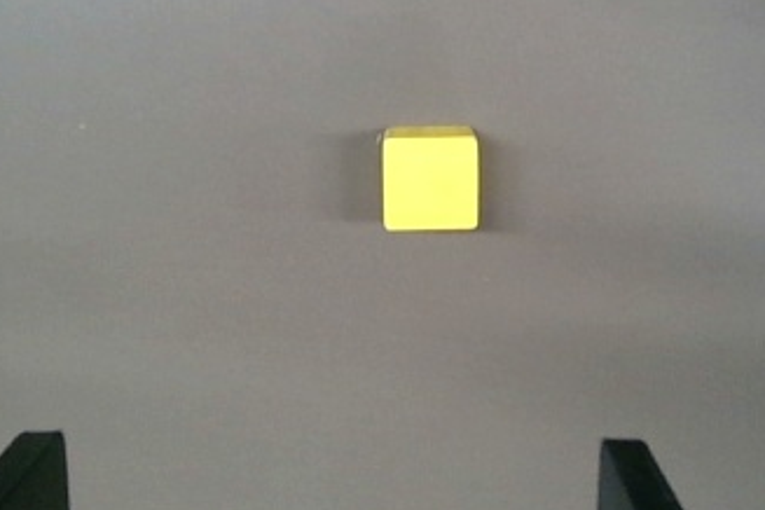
Operator: Approach-axis distance from fingertips to the yellow block, please. Round it.
Robot: 31 centimetres
Operator: how much sideways and how much vertical for the gripper to target the yellow block
Round it.
Robot: 3 centimetres right, 1 centimetre up
